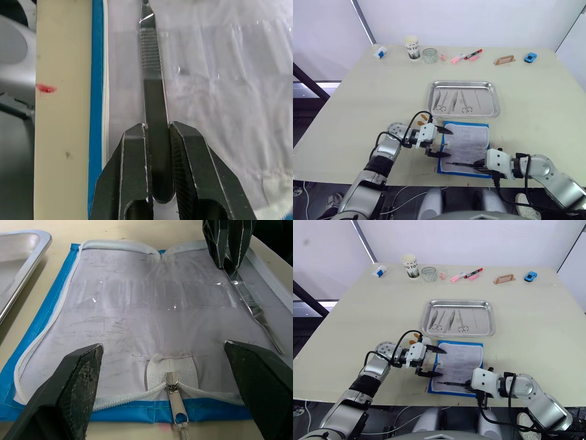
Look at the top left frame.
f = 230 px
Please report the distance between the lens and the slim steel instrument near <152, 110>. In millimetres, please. 99 mm
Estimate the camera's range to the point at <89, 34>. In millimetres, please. 116 mm
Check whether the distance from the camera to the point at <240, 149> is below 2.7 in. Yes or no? no
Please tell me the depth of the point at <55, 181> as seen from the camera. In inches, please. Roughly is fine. 4 in
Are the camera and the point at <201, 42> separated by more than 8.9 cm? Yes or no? yes
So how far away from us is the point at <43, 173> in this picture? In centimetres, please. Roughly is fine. 9 cm
